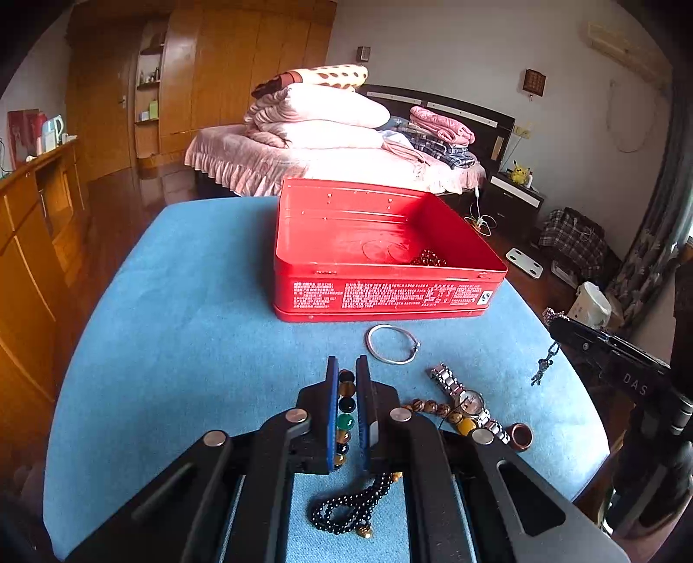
In this picture, how far from the camera is the surface at (507, 354) in cm? No need to be exact.
about 26 centimeters
What is the distance between the camera and the surface at (382, 374) in cm? No need to be exact.
about 22 centimeters
How much distance separates the camera from the surface at (229, 312) in cm? No need to be exact.
about 25 centimeters
Please report the distance between the lens and the surface at (373, 403). Answer in cm. No need to be exact.
about 8 centimeters
Which one is closer up, the surface at (185, 181) or the surface at (238, 126)?
the surface at (238, 126)
From where this photo was taken, how far away is the surface at (361, 133) in cm? No need to be exact.
about 122 centimeters
